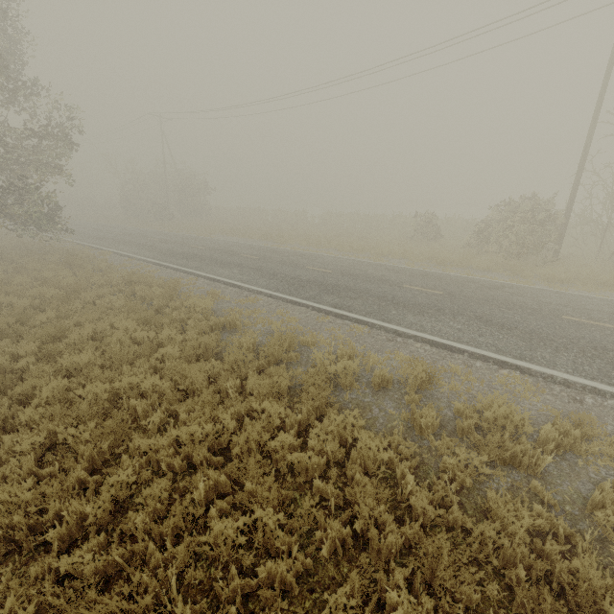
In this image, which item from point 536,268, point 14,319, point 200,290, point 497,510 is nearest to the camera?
point 497,510

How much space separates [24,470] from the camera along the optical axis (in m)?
4.43

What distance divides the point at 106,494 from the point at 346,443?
347 centimetres

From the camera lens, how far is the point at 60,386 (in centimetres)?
593

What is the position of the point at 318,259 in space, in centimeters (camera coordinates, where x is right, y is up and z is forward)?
(66, 262, 1692)

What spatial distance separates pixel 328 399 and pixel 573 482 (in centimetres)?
372

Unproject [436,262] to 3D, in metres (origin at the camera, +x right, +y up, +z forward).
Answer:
(7.03, 2.43, 16.72)

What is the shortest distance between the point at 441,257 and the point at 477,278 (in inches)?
134

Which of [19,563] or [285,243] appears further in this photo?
[285,243]

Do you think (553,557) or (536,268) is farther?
(536,268)

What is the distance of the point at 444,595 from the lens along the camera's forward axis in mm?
3318

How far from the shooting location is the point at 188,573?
3.39 metres

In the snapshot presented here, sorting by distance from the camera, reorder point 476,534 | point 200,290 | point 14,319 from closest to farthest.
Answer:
point 476,534 → point 14,319 → point 200,290

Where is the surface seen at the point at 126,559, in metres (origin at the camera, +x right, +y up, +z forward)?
(-2.12, -2.97, 3.60)

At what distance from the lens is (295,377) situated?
22.5 ft

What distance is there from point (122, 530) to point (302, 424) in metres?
2.90

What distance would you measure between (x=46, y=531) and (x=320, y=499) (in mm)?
3569

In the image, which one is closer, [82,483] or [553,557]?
[553,557]

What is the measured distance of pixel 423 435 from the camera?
5246 mm

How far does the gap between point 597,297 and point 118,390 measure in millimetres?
15293

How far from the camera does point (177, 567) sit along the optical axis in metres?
3.55

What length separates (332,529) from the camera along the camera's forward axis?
3.72 metres
